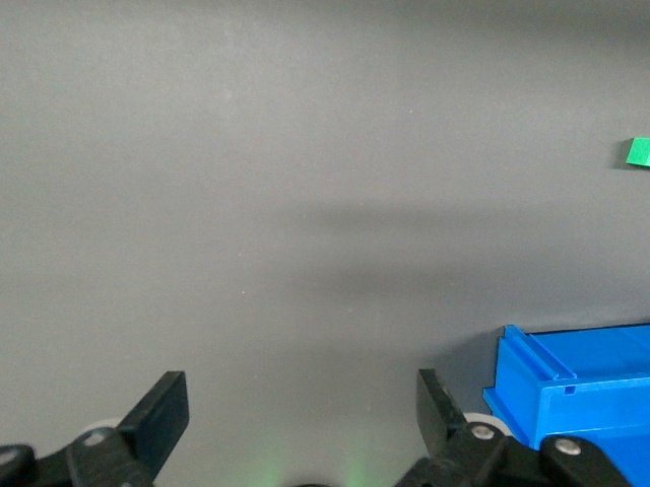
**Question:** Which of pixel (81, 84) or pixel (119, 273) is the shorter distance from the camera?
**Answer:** pixel (81, 84)

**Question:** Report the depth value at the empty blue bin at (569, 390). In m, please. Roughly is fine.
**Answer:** 0.49

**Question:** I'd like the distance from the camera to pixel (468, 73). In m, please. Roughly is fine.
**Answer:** 0.50

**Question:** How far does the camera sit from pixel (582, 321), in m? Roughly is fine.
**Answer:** 0.62

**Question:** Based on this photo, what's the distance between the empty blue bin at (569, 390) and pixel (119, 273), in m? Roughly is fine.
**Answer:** 0.61

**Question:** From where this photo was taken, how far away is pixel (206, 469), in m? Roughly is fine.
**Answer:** 0.67

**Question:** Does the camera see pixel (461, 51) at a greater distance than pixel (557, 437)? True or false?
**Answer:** True.

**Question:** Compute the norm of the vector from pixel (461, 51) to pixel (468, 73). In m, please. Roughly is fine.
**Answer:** 0.03

